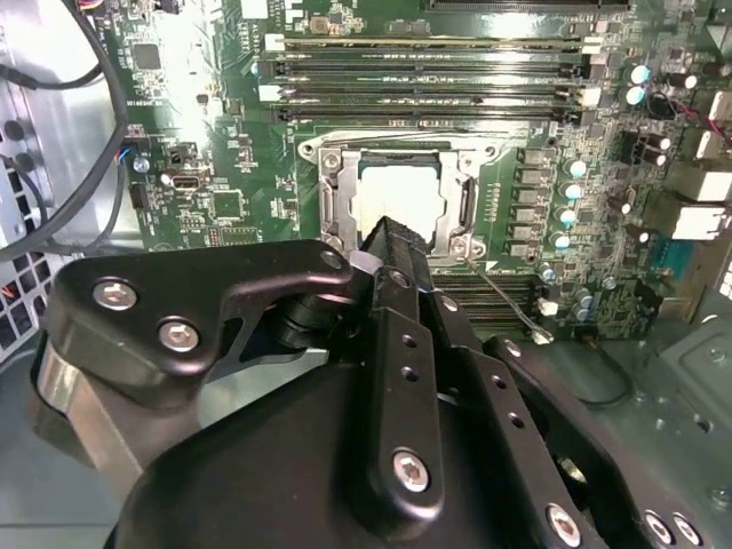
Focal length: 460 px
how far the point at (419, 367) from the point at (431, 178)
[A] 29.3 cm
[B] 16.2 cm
[B] 16.2 cm
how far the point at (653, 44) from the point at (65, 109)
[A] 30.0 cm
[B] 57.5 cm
[A] 30.0 cm
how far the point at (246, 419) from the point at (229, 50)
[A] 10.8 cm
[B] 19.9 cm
[B] 19.9 cm
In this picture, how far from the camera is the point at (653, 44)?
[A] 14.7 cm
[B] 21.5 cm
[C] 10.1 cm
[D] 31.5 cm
[B] 21.5 cm
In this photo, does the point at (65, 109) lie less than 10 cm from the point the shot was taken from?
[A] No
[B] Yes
[A] No
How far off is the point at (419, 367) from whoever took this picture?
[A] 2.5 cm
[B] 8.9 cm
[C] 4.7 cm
[B] 8.9 cm
